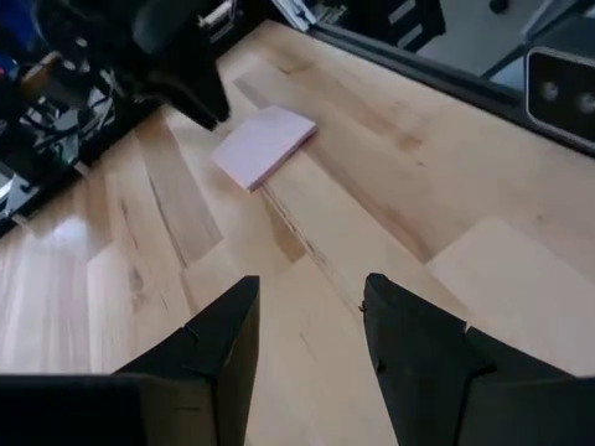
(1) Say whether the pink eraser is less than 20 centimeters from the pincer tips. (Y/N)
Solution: N
